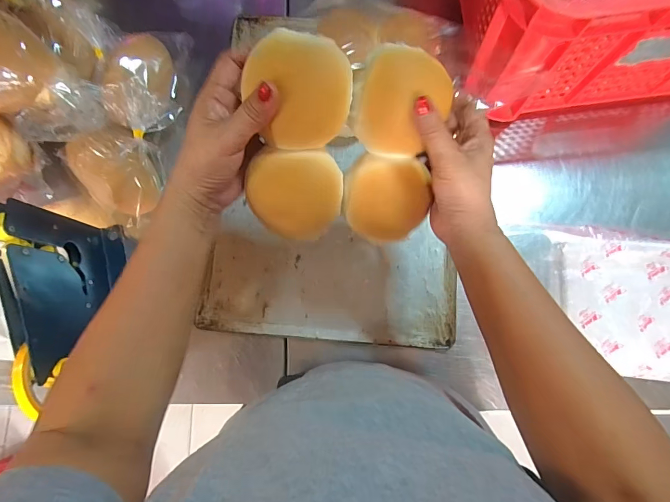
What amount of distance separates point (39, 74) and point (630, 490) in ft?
2.201

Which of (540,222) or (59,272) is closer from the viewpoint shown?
(59,272)

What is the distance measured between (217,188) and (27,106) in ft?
1.109

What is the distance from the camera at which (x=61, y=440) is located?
236 mm

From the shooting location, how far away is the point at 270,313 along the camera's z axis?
1.556 ft

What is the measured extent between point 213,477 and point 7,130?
51.2cm

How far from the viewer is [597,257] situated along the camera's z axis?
432mm

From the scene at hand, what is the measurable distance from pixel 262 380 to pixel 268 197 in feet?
0.830

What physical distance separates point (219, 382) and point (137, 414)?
19.3 centimetres

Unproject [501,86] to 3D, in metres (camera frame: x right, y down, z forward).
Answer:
(0.202, -0.200, 0.448)

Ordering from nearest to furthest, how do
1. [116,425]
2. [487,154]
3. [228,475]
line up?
[228,475]
[116,425]
[487,154]

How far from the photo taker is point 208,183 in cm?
29.8

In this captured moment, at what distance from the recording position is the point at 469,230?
0.302 meters

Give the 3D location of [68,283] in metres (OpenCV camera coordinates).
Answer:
(-0.302, 0.037, 0.418)

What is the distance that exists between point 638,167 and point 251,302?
532 millimetres

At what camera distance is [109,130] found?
1.575 feet

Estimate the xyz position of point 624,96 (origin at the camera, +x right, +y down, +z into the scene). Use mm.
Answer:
(387, -207, 495)

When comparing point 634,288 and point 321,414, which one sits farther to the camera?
point 634,288

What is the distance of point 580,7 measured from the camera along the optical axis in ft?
1.079

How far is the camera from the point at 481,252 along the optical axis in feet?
0.975

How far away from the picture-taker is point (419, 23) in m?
0.442

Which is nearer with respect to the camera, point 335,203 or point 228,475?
point 228,475

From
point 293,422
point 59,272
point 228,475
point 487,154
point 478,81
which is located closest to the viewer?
point 228,475
